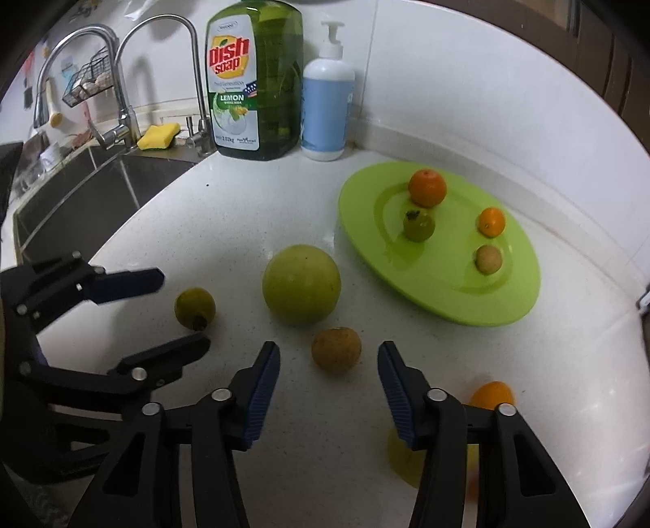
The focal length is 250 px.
viewer distance to the spot at pixel <489, 279> (inches) = 7.6
viewer distance to the spot at pixel <226, 319> (inches) = 6.3
viewer distance to the spot at pixel <267, 466> (inches) = 4.2
viewer distance to the spot at pixel <425, 414> (inches) = 2.7
viewer distance to the spot at pixel <191, 317> (inches) = 5.4
viewer distance to the spot at pixel <307, 100> (inches) = 9.2
the spot at pixel <279, 138> depth (inches) = 10.8
